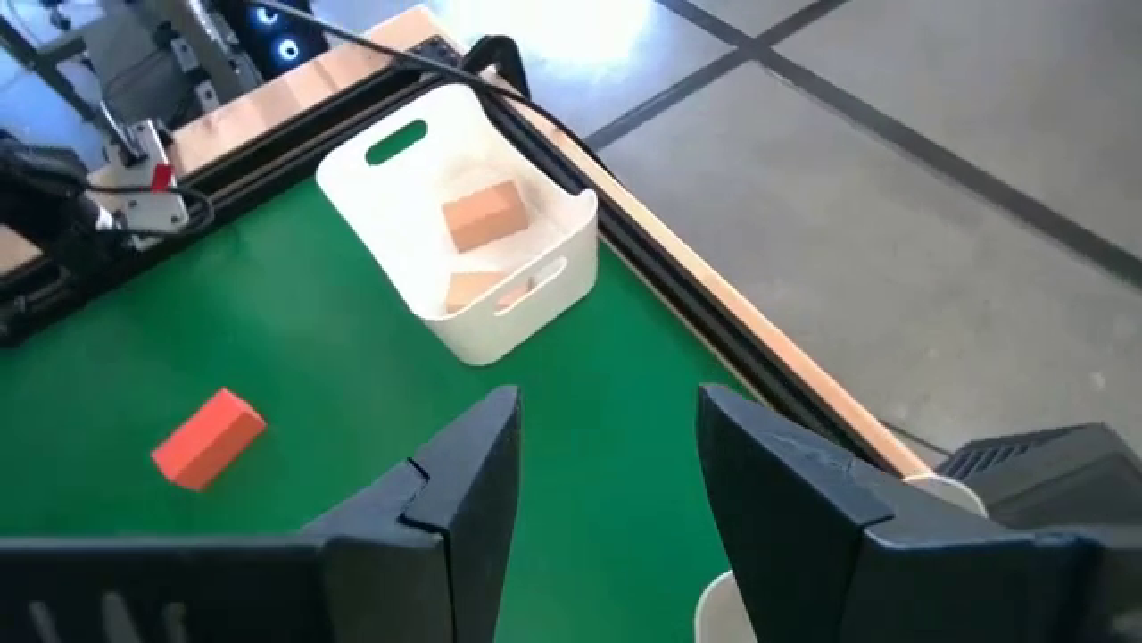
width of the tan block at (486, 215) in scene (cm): 3.9
